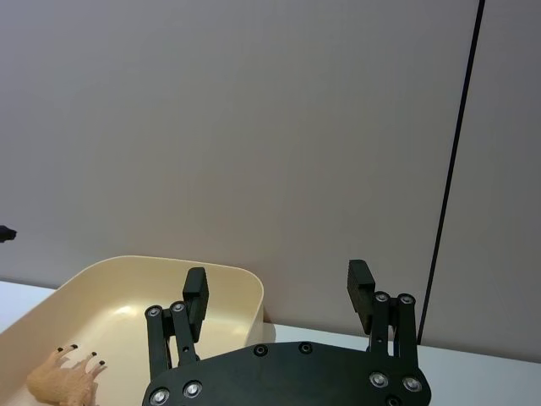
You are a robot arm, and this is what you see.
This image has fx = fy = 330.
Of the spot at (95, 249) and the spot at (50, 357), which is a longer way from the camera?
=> the spot at (95, 249)
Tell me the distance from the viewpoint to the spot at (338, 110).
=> 293 millimetres
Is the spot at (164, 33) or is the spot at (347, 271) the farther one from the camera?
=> the spot at (347, 271)
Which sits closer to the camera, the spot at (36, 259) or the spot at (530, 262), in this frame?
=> the spot at (530, 262)
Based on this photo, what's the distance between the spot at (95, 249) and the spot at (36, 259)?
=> 122 millimetres
